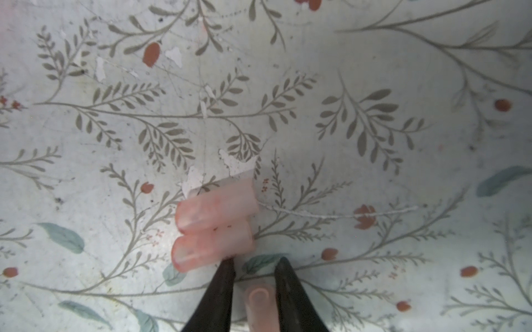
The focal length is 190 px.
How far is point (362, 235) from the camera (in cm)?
9.4
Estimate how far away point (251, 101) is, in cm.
8.9
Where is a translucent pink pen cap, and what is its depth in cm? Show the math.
Position in the image: (222, 205)
Edges: (210, 191), (222, 224)
Apparent size = sqrt((222 - 210)^2 + (224 - 191)^2) = 35 px
Real size ≈ 1.6 cm
Depth = focal length * real size / apparent size = 190 * 1.6 / 35 = 8.7 cm
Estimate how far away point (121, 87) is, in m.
0.090
